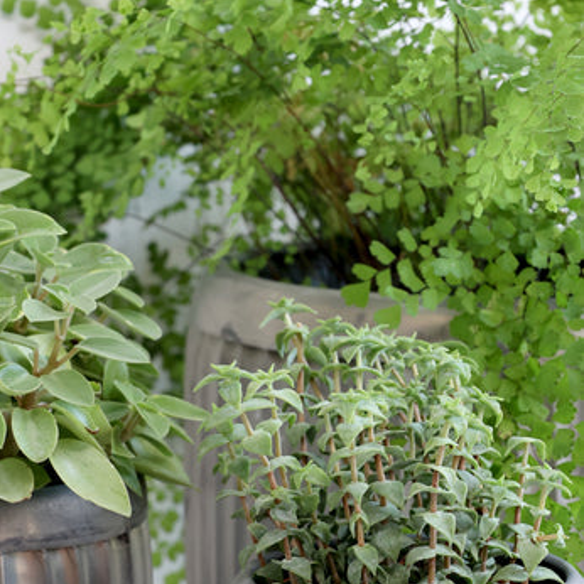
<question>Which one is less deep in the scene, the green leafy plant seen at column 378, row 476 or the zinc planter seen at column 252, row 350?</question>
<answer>the green leafy plant</answer>
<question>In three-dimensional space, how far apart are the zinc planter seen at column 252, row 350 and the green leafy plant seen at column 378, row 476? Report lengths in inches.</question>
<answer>I get 6.9 inches.</answer>
